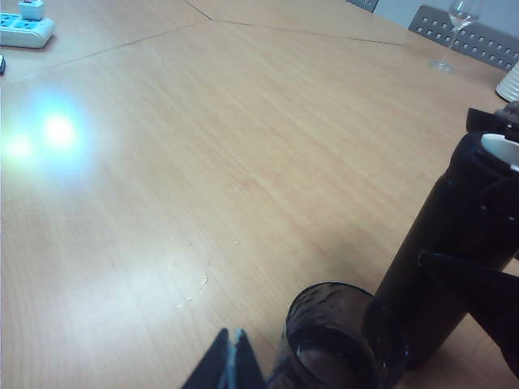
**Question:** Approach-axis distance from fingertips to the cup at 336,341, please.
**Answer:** 13 cm

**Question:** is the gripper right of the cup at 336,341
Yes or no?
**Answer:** no

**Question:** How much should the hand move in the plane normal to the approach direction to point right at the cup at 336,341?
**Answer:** right by 6 cm, down by 16 cm

